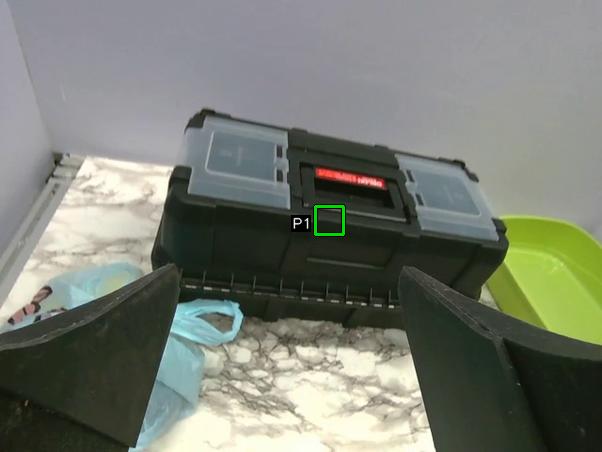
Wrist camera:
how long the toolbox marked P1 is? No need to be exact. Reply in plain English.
Maybe 15 inches.
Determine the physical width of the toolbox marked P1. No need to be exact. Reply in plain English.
10 inches, roughly.
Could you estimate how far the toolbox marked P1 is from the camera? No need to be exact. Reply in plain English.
The depth is 15 inches.
